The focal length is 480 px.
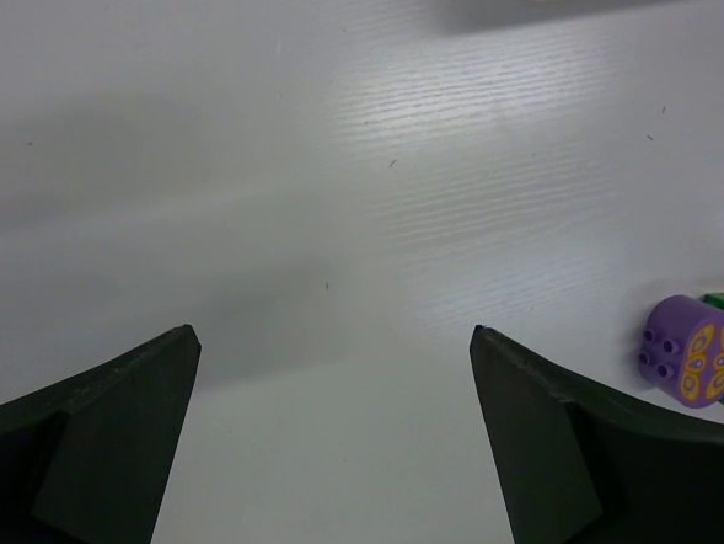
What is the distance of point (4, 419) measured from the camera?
78 mm

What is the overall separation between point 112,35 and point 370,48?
118mm

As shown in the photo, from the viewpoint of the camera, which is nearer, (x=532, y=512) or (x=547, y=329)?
(x=532, y=512)

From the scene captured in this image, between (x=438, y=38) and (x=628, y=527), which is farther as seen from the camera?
(x=438, y=38)

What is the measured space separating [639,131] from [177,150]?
24.8 centimetres

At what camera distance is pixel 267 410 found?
0.917 ft

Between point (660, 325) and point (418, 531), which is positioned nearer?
point (660, 325)

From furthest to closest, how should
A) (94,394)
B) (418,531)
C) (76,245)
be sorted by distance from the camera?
(418,531)
(76,245)
(94,394)

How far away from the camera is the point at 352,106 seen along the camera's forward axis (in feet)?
0.785

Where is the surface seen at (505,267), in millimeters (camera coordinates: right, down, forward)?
(83, -2, 279)

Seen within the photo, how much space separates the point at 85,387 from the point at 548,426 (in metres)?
0.092

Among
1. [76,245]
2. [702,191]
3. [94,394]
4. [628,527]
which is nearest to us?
[628,527]

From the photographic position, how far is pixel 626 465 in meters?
0.067

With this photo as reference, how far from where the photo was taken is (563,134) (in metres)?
0.263

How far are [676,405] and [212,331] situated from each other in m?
0.312

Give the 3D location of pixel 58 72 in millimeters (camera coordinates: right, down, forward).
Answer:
(-137, -90, 213)

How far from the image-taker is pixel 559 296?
11.46 inches

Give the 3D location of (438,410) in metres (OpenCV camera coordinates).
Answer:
(0.047, 0.086, 0.299)

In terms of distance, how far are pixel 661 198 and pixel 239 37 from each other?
250mm

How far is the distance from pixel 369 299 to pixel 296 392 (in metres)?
0.069

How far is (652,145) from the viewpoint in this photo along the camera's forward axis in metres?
0.273

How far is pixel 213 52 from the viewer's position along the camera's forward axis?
222mm

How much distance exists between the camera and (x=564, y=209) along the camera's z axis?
0.275 metres
